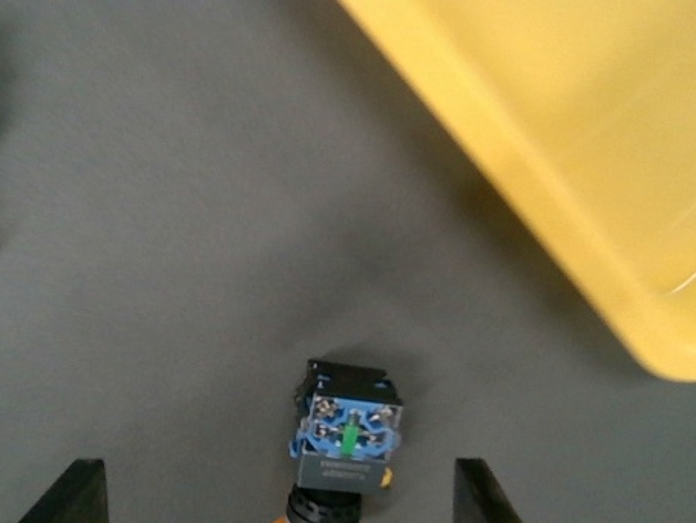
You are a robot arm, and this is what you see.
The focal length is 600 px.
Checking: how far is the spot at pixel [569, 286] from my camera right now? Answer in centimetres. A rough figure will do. approximately 24 centimetres
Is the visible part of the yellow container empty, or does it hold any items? The visible part of the yellow container is empty.
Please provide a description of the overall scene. A plain grey surface is viewed from above, with part of a yellow container in the upper right corner. Near the bottom centre is a small component with black, blue and grey parts and a green piece in its middle. Two dark gripper fingers extend into view from the bottom edge.
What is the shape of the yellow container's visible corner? Rounded
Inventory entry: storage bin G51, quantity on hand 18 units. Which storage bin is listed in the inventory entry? The storage bin listed in the entry is G51.
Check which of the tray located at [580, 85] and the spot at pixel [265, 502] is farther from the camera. the spot at pixel [265, 502]
